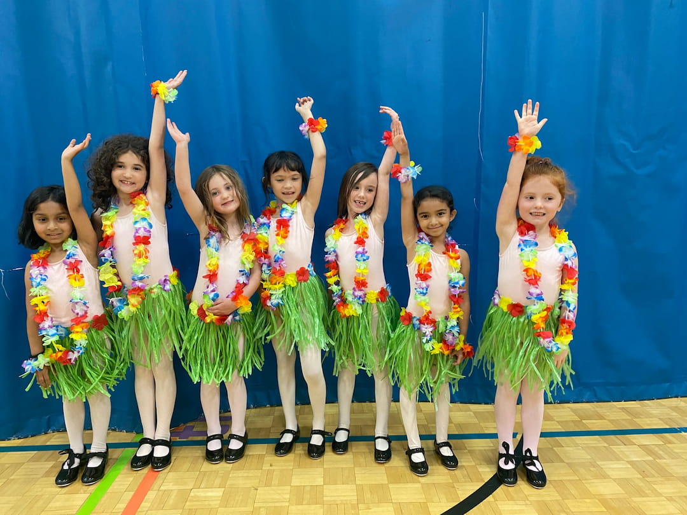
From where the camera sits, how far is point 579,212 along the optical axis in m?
2.46

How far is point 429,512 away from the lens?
1.78 metres

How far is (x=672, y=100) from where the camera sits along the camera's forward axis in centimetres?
242

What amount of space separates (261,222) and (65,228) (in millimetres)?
799

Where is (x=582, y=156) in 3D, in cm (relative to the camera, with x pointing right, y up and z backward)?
(120, 51, -242)

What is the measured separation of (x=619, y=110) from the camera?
7.90ft

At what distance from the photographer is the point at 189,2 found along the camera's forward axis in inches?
89.2

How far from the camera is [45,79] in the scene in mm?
2240

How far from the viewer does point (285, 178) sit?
2094 millimetres

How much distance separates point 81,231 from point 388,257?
143cm

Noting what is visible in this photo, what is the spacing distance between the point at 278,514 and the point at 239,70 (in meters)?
1.98

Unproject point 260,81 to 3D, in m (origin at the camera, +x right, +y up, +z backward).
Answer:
(-0.41, 0.87, -2.38)

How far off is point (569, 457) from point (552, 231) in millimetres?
1030

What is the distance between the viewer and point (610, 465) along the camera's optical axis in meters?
2.07

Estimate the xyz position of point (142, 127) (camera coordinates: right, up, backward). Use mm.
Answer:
(-953, 618, -2279)

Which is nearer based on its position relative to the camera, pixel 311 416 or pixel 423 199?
pixel 423 199

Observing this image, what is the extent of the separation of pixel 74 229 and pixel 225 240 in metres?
0.64

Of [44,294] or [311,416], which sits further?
[311,416]

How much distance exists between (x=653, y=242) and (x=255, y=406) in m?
2.30

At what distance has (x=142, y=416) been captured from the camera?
2146 mm

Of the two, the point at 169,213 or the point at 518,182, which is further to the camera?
the point at 169,213
